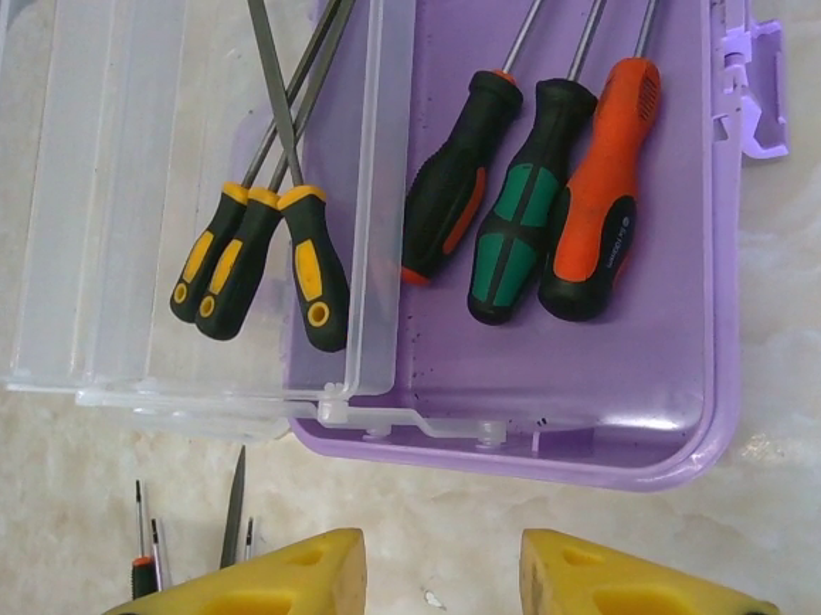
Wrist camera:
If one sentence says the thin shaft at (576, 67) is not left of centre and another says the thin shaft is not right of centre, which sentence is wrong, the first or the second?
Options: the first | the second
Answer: the second
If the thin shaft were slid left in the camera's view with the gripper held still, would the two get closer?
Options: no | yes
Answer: yes
